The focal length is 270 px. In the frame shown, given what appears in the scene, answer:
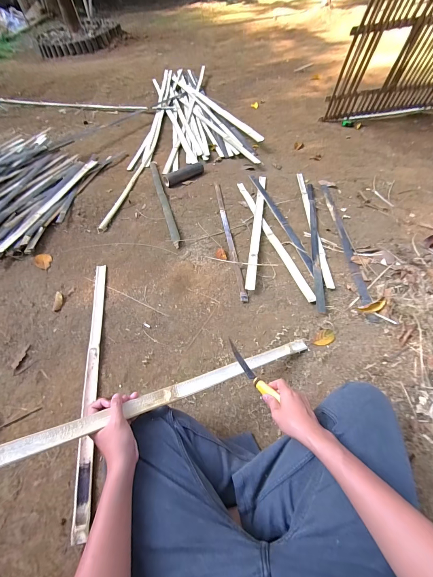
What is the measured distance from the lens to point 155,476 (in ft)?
1.581

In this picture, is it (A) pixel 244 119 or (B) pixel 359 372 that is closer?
(B) pixel 359 372

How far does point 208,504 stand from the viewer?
0.483m

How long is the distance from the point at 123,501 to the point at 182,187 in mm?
1473

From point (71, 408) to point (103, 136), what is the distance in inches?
86.40

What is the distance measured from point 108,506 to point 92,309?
735mm

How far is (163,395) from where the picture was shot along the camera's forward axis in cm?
57.2

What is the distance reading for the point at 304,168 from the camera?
5.575 ft

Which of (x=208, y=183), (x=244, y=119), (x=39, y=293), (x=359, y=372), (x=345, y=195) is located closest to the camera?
(x=359, y=372)

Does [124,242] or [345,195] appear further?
[345,195]

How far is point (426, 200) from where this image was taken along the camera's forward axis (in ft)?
4.543

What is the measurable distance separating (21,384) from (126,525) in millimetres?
664

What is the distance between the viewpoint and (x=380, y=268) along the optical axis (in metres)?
1.050

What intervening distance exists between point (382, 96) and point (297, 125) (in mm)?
710

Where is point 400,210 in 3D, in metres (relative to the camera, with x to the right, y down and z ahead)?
(0.906, -0.385, 1.314)

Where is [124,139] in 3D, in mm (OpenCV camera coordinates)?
(-760, -1225, 2187)

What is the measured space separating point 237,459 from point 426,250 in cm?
111.3

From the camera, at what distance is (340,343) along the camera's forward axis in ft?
2.872

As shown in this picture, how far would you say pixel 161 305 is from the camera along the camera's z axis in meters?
1.028

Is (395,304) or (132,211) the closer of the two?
(395,304)

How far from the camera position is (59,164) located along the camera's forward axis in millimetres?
1741

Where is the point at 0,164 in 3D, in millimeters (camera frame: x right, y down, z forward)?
(-1312, -751, 1618)

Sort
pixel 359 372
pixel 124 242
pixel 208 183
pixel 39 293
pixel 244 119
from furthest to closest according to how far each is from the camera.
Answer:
pixel 244 119, pixel 208 183, pixel 124 242, pixel 39 293, pixel 359 372
